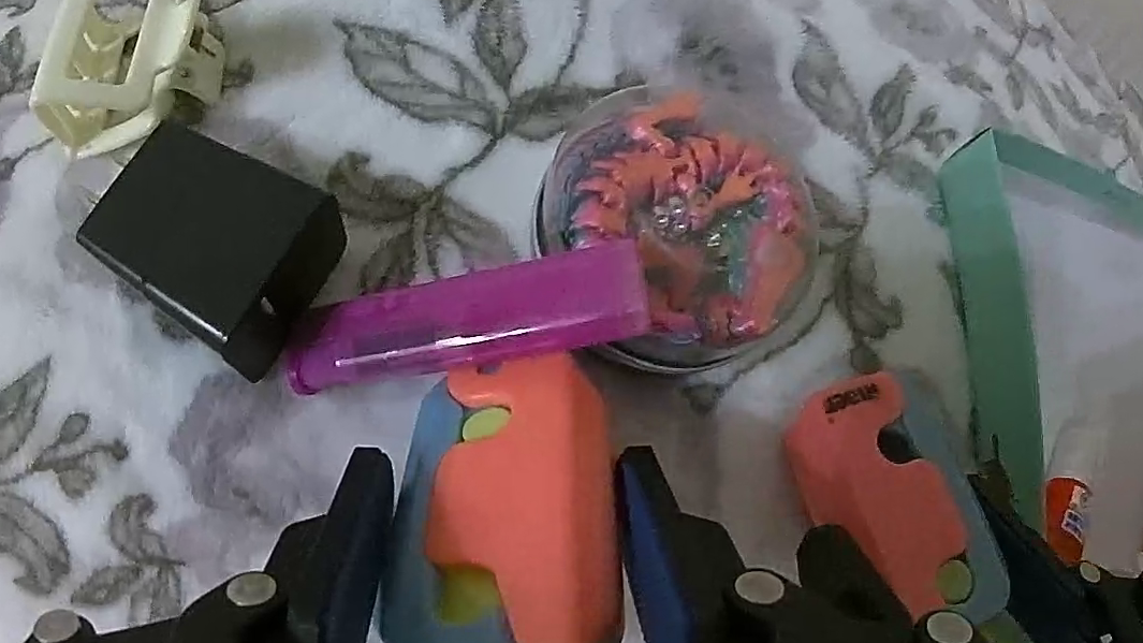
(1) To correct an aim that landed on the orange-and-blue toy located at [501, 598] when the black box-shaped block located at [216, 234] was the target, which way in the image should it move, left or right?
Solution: left
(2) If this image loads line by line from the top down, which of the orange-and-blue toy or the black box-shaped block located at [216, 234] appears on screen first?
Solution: the black box-shaped block
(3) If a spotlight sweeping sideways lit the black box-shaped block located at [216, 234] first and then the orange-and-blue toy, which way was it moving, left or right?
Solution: right
